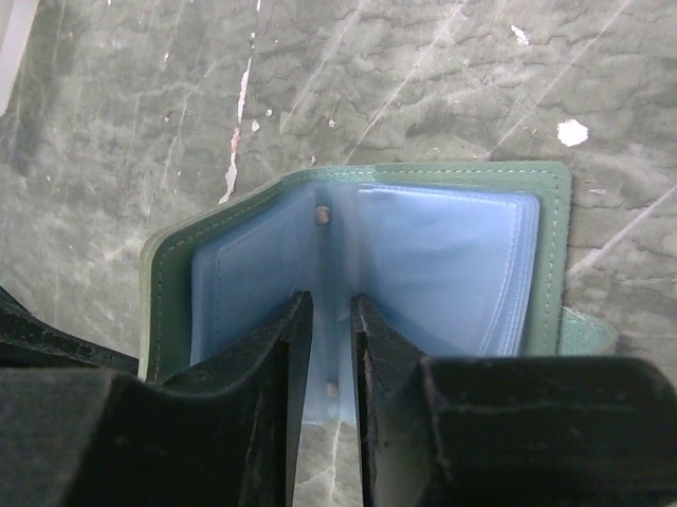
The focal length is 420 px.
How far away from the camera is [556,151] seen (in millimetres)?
113

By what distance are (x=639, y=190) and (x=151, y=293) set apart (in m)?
0.122

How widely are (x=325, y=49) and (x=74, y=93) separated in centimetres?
16.3

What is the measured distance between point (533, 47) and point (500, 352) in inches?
3.40

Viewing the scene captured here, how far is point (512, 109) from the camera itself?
116mm

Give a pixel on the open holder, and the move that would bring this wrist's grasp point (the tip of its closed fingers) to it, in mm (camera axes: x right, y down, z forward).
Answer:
[444, 255], offset (33, -15, -23)

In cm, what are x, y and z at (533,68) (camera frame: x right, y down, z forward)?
(5.1, -4.9, 11.1)

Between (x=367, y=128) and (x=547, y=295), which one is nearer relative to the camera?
(x=547, y=295)

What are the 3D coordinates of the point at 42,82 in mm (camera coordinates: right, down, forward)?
(-175, -97, 237)

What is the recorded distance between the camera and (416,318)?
0.446ft

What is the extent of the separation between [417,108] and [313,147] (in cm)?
4.1

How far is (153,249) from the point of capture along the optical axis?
0.094 meters

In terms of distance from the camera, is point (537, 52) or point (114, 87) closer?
point (537, 52)

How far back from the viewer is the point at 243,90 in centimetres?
16.3

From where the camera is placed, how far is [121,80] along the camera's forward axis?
201 millimetres

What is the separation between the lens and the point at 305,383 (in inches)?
5.81

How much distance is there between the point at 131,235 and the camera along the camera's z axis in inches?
8.76
